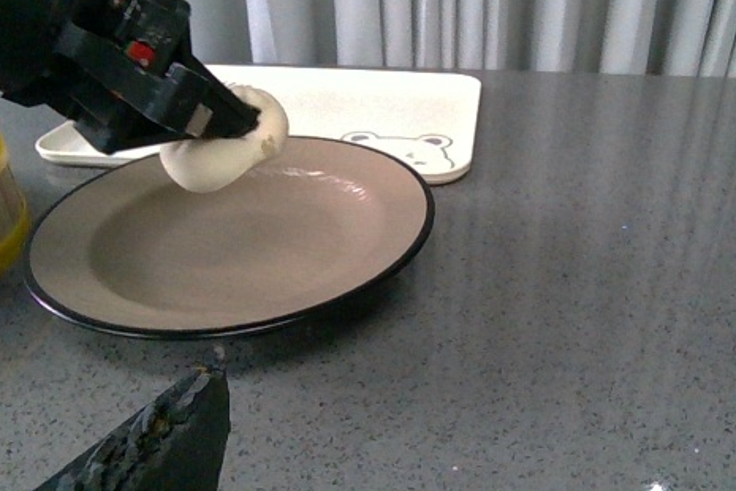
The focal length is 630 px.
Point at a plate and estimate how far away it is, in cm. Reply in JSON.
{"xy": [140, 257], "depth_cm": 36.5}
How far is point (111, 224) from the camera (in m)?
0.374
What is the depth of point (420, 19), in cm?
75.2
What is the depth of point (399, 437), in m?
0.279
